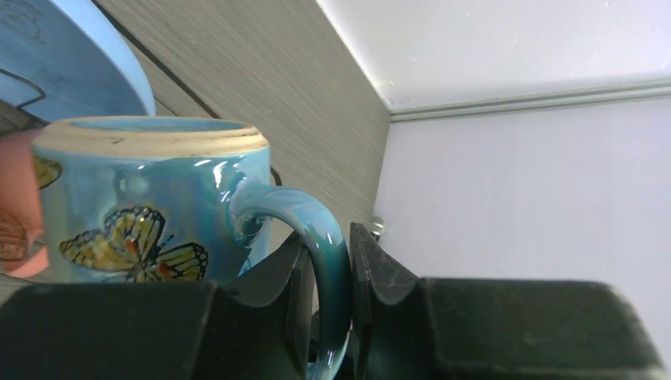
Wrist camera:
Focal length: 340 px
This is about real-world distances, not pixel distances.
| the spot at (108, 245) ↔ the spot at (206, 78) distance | 37.8 cm |
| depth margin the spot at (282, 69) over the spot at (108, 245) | 45.3 cm |
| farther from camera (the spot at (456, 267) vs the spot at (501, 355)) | the spot at (456, 267) |
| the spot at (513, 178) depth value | 78.2 cm |
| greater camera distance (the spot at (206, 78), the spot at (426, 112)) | the spot at (426, 112) |
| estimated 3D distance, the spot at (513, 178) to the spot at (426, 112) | 29.3 cm |
